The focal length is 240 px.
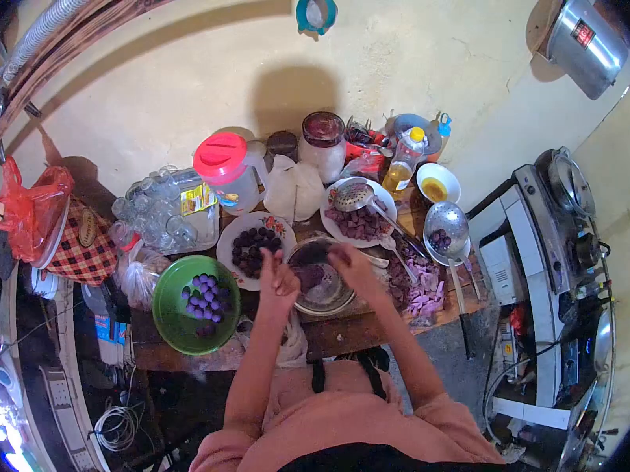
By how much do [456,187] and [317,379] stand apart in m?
0.66

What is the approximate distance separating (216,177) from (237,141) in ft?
0.31

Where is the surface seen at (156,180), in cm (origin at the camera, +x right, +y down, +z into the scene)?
(-49.3, -17.6, 62.6)

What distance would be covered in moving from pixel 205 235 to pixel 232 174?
0.24 m

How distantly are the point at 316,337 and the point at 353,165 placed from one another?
18.71 inches

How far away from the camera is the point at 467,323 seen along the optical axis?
128.2cm

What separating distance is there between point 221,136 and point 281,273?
1.131 feet

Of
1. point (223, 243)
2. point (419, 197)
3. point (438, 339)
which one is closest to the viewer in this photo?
point (223, 243)

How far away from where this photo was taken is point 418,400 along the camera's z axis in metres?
0.33

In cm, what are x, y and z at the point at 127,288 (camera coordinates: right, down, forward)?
(-49.5, 14.0, 49.0)

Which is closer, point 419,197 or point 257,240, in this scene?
point 257,240

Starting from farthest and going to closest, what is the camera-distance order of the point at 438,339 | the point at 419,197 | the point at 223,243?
the point at 438,339
the point at 419,197
the point at 223,243

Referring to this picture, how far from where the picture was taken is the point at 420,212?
0.70 m

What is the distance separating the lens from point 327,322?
1.826 feet

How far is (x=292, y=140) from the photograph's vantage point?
0.62 metres

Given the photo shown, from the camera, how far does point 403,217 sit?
2.254ft

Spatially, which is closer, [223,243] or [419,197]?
[223,243]

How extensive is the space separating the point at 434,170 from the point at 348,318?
52.4cm

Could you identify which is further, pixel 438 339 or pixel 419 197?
pixel 438 339

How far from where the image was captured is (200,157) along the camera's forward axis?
47.7cm

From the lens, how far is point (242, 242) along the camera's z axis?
0.62m

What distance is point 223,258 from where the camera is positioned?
59.5 centimetres

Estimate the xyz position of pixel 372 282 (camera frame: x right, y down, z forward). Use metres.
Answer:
(0.101, 0.083, 0.416)
